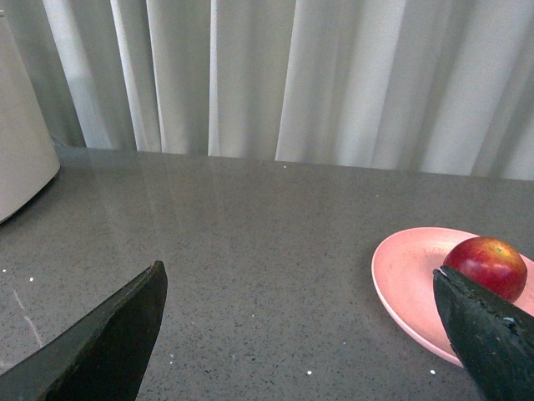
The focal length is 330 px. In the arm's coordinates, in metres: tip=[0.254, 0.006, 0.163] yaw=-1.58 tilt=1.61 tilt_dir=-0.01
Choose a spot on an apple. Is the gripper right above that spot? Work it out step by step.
Apple: pixel (486, 259)
Spot straight below the gripper: below the picture
Error right in the picture ~ 0.242 m
Error up in the picture ~ 0.218 m
Picture right, in the arm's axes = (cos(yaw), sin(yaw)) = (cos(-1.58), sin(-1.58)) = (-0.009, -1.000)
Picture up, in the arm's axes = (-sin(yaw), cos(yaw)) = (1.000, -0.009)
Move = error right * picture right + error up * picture up = 0.242 * (-0.009, -1.000) + 0.218 * (1.000, -0.009) = (0.216, -0.244) m
Target = tip + move = (0.254, 0.006) + (0.216, -0.244) = (0.470, -0.238) m
Length of the move = sqrt(0.216**2 + (-0.244)**2) = 0.326 m
Lined up (within 0.02 m)? 0.326 >= 0.02, so no
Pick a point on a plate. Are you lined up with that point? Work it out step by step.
Plate: pixel (406, 256)
Spot straight below the gripper: below the picture
Error right in the picture ~ 0.192 m
Error up in the picture ~ 0.294 m
Picture right, in the arm's axes = (cos(yaw), sin(yaw)) = (cos(-1.58), sin(-1.58)) = (-0.009, -1.000)
Picture up, in the arm's axes = (-sin(yaw), cos(yaw)) = (1.000, -0.009)
Move = error right * picture right + error up * picture up = 0.192 * (-0.009, -1.000) + 0.294 * (1.000, -0.009) = (0.292, -0.195) m
Target = tip + move = (0.254, 0.006) + (0.292, -0.195) = (0.546, -0.189) m
Length of the move = sqrt(0.292**2 + (-0.195)**2) = 0.351 m
Lined up (within 0.02 m)? 0.351 >= 0.02, so no
